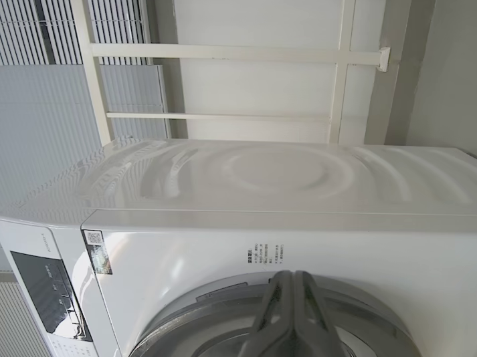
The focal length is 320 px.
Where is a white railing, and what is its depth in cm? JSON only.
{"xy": [341, 57], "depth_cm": 98.2}
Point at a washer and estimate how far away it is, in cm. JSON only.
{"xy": [148, 243], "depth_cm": 38.3}
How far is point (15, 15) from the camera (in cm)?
97.5
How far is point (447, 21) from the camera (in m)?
0.793
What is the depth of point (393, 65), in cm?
94.7
